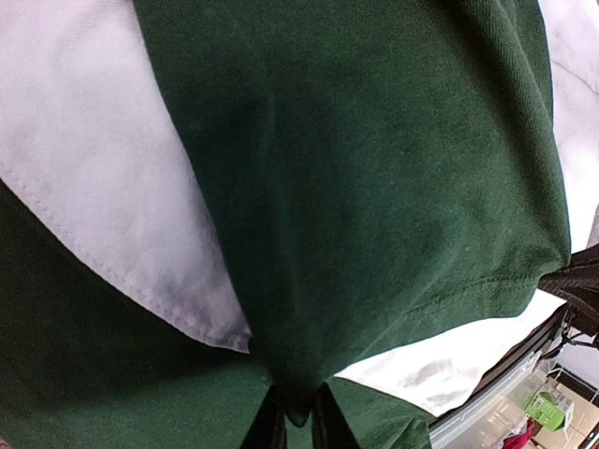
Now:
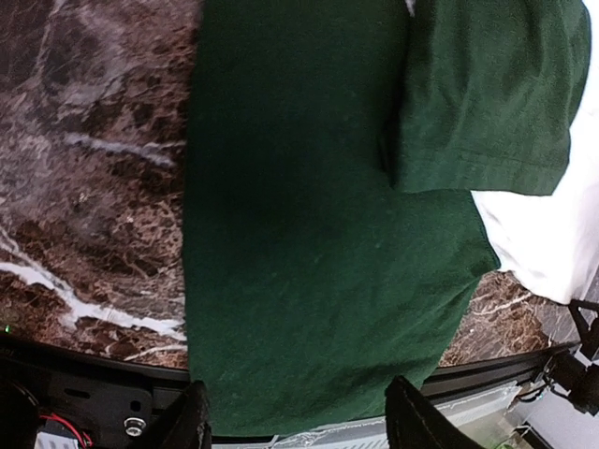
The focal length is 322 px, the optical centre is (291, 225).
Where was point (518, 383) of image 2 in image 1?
[537, 349]
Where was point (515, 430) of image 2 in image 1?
[548, 376]
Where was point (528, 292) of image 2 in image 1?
hidden
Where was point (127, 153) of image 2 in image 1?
out of view
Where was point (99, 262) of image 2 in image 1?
out of view
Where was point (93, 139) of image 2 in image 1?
out of view
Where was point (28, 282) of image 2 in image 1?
out of view
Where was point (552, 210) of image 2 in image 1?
hidden
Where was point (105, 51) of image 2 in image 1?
out of view
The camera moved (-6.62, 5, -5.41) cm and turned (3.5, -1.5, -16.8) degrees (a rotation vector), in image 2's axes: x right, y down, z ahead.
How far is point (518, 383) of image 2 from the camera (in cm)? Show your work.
Same point in image 1: (537, 349)
Lens distortion: too large to triangulate
Depth by eye ~ 39.0 cm
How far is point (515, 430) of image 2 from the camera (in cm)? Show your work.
Same point in image 1: (548, 376)
Lens distortion: too large to triangulate
Depth by eye ~ 58.5 cm
